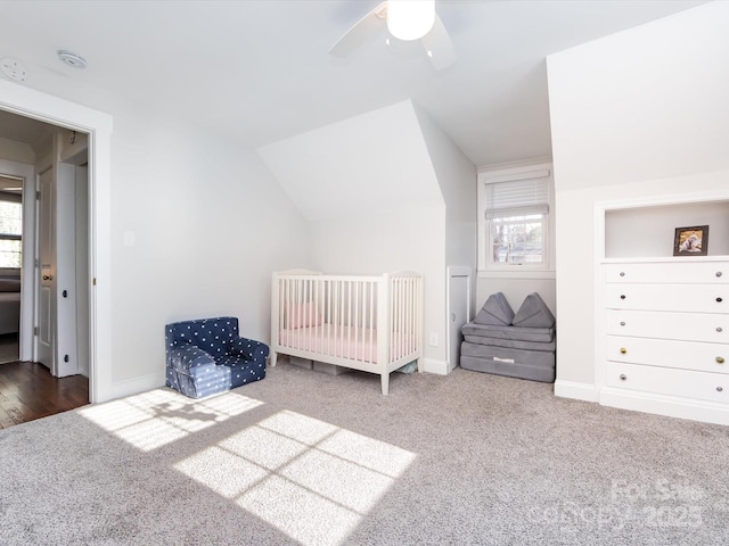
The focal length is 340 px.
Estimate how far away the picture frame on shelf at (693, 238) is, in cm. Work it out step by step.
Edges: (673, 240), (708, 240)
True span ≈ 24.4 cm
Span in pixels = 708 - 673 = 35 px
Depth = focal length * true span / span in pixels = 340 * 24.4 / 35 = 237.0 cm
